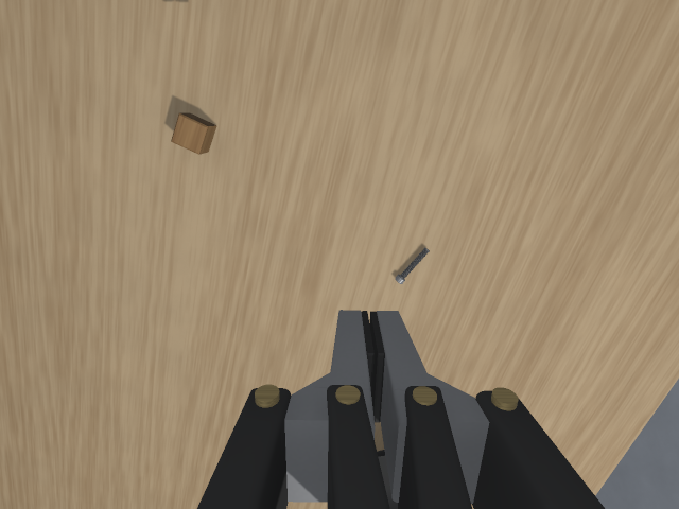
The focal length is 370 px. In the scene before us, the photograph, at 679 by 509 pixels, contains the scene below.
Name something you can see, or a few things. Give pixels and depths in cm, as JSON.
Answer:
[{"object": "block", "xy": [193, 133], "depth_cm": 30.1}, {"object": "bolt", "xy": [411, 266], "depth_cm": 35.6}]

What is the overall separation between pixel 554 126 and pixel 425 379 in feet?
1.039

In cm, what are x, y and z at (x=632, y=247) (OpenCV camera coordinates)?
(27.6, -0.6, 34.9)

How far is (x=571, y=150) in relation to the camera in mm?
320

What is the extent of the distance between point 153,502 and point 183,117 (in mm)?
494

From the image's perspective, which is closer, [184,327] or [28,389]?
[184,327]

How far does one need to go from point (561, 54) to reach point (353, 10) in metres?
0.169

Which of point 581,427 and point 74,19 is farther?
point 581,427

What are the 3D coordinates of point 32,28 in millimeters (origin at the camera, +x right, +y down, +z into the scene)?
(-248, -183, 300)

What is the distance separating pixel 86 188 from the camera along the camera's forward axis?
34.5 cm

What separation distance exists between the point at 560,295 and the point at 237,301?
32.5 cm

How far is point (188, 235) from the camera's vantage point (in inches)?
14.12

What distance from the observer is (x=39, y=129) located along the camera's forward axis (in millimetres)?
328

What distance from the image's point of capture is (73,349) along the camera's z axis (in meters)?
0.409

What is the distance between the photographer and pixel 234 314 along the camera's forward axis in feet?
1.272

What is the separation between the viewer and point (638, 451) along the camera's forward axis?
684 millimetres

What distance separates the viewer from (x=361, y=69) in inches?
11.94

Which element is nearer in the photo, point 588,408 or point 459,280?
point 459,280
